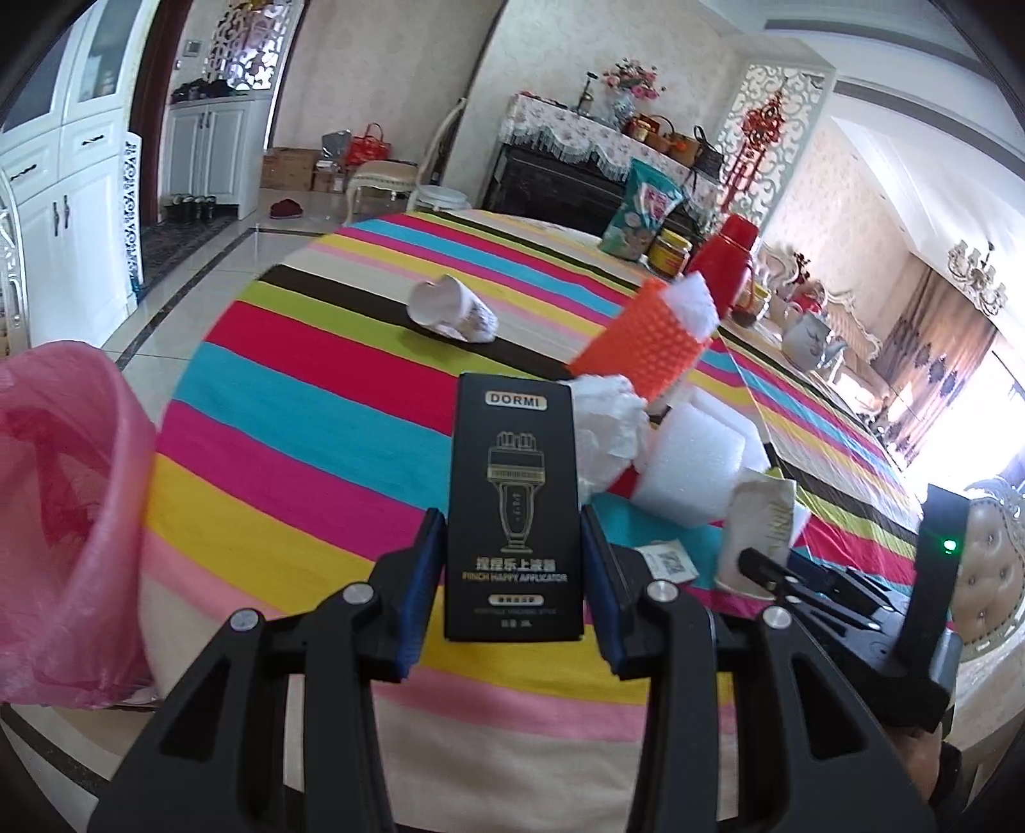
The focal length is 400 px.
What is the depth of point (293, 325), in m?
0.300
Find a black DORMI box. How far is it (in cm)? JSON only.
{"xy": [514, 500], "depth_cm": 11.5}
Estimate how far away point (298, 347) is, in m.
0.282
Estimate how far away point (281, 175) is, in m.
2.754
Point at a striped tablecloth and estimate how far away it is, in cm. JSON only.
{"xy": [307, 398], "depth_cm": 24.9}
